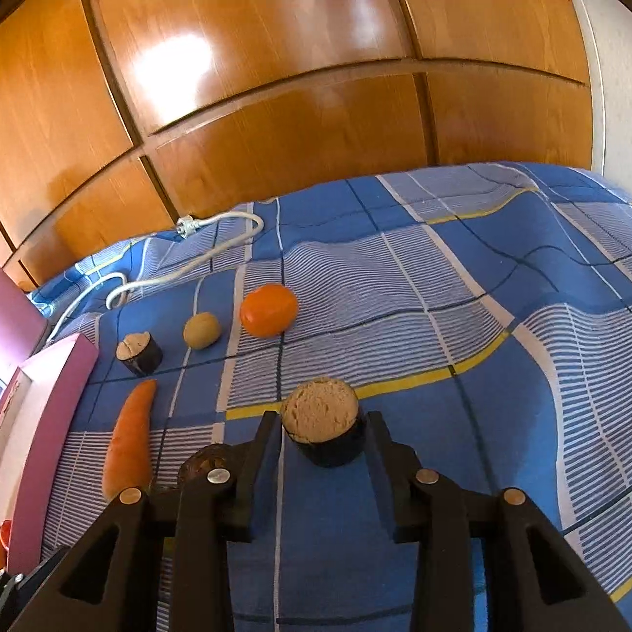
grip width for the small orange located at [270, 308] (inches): 1.5
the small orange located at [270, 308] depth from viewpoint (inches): 7.3
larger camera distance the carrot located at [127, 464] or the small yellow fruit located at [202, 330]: small yellow fruit
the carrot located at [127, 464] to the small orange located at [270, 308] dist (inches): 5.0
